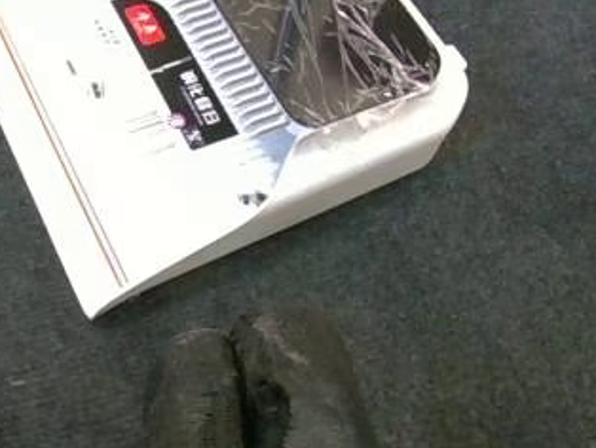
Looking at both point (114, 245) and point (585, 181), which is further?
point (585, 181)

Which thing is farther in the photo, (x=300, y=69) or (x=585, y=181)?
(x=585, y=181)

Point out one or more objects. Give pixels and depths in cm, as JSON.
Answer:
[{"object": "sweeper", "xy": [167, 93], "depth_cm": 44.9}]

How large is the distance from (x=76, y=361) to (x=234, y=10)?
196 mm

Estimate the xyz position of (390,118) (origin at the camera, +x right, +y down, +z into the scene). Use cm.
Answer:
(4.6, -5.4, 40.5)

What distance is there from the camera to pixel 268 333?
0.078m

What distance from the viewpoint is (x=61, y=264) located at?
1.309ft

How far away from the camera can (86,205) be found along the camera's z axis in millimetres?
408

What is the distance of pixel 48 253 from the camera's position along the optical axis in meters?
0.400

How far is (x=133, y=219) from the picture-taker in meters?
0.406

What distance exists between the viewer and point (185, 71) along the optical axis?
45.8cm

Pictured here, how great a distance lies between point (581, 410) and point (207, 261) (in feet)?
0.688

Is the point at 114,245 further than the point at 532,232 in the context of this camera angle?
No

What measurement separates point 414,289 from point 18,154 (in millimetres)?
233

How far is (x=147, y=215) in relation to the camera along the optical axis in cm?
40.9

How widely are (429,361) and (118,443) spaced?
0.167 meters

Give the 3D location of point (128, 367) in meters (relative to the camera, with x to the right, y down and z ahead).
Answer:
(-0.086, 0.072, 0.383)

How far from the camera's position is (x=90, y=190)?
40.9cm
